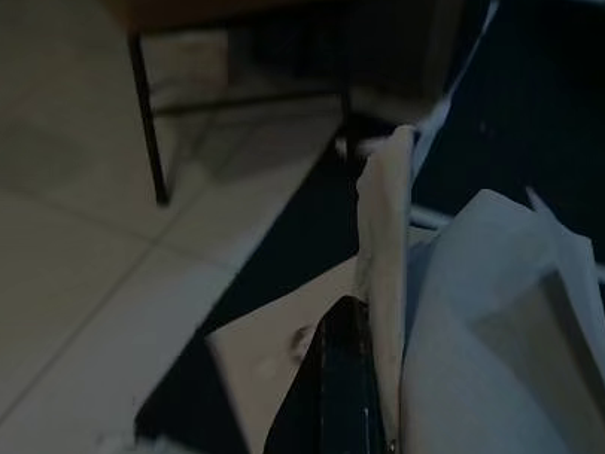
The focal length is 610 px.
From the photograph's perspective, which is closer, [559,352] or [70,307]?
[559,352]

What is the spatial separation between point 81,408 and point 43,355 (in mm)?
116

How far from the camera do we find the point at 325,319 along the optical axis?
0.085 m

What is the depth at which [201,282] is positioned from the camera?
3.357 feet

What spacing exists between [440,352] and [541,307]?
22 mm

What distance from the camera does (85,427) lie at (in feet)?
2.801

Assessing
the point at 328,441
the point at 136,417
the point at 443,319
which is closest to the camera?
the point at 328,441

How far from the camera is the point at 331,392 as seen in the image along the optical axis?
0.074 meters

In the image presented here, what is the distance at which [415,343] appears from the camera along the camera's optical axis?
8.7 centimetres

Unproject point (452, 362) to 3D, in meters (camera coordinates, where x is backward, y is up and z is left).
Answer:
(-0.085, -0.019, -0.021)

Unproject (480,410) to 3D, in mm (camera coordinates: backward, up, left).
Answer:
(-81, -25, -24)

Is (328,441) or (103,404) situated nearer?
(328,441)

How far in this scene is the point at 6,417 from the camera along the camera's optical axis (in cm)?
86.7

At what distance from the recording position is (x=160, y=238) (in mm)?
1092

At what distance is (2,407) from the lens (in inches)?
34.55

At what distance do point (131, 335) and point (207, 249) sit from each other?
8.03 inches

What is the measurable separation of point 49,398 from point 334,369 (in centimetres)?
91.8

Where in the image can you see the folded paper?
[502, 416]
